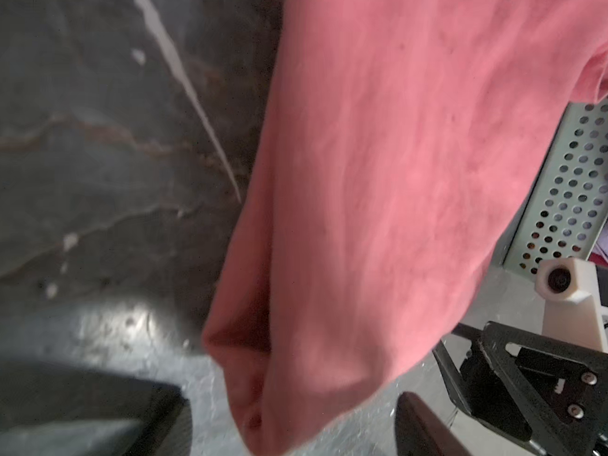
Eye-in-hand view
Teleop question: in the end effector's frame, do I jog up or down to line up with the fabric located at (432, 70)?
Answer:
For pointing at the fabric located at (432, 70), the required vertical shift in the tool frame is up.
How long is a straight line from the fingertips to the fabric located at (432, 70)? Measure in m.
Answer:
Distance from the claw tips to the fabric located at (432, 70) is estimated at 0.104 m.
